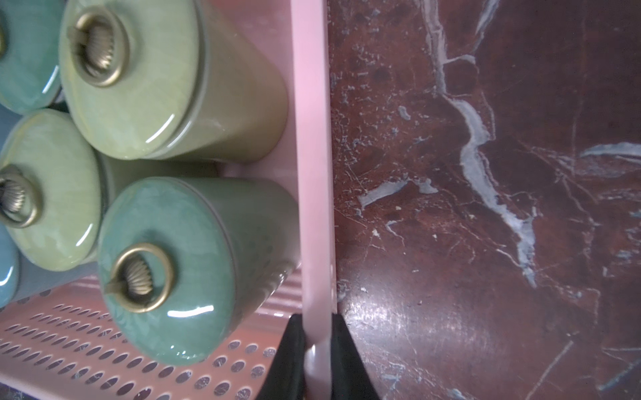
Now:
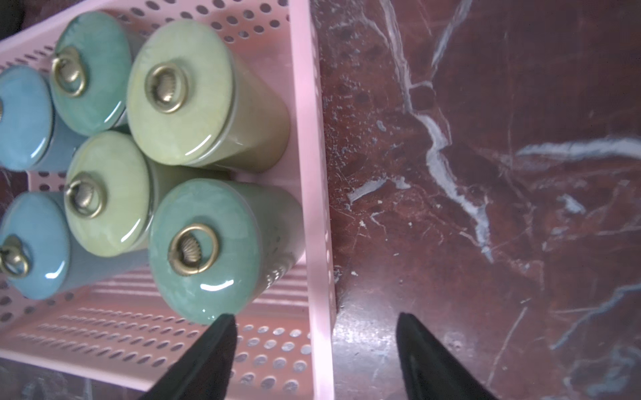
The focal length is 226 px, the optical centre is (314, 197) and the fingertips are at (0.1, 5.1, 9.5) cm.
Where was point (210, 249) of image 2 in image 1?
[163, 280]
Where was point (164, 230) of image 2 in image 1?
[111, 246]
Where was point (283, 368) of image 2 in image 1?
out of view
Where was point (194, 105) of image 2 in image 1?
[142, 75]
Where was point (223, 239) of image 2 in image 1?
[181, 266]
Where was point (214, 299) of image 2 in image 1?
[184, 332]
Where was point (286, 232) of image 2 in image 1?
[281, 239]
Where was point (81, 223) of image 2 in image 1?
[16, 230]
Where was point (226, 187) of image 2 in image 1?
[191, 192]
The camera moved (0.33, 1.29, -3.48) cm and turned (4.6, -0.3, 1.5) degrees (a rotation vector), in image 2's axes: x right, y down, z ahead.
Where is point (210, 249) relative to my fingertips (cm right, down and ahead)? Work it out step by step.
Match in image 1: (163, 280)
Lens distortion: small
With the camera's turn undone = (163, 280) rotated by (-4.6, 0.3, -1.5) degrees = (162, 305)
Disparity in y = 305 - 249 = 56 px
Pixels from centre = 305 - 197 = 108 px
Depth = (focal length * move down - pixels from centre * move ahead) / disparity = (226 * 1.29 - 108 * (-3.48)) / 56 = (291.54 - (-375.84)) / 56 = 667.38 / 56 = 11.9 cm
Right of the camera = (x - centre x) * depth / focal length = (210 - 314) * 11.9 / 226 = -5.5 cm
Down from the camera = (y - centre y) * depth / focal length = (249 - 197) * 11.9 / 226 = 2.7 cm
Offset = (right, down, depth) - fingertips = (-5.5, 2.7, 11.9) - (0.1, 5.1, 9.5) = (-5.6, -2.4, 2.4) cm
Between the fingers? no
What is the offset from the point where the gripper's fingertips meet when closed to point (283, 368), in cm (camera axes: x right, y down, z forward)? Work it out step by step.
Match in image 1: out of view, so can't triangulate
Depth ≈ 14.9 cm
Right of the camera ≈ -2.0 cm
Down from the camera ≈ 10.6 cm
Offset = (right, down, depth) - fingertips = (-2.0, 10.6, 14.9) - (0.1, 5.1, 9.5) = (-2.1, 5.5, 5.4) cm
Between the fingers? no
